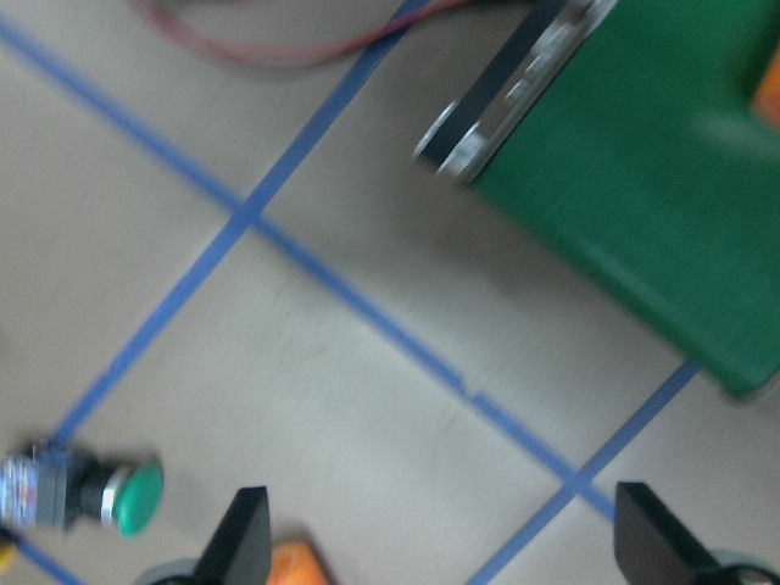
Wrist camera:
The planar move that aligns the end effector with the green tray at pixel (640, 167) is 86 millimetres to the right and 100 millimetres up.
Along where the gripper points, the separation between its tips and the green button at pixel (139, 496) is 127 millimetres.
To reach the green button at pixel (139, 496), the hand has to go left.
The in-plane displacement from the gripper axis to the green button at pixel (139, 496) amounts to 146 millimetres to the left and 63 millimetres down.
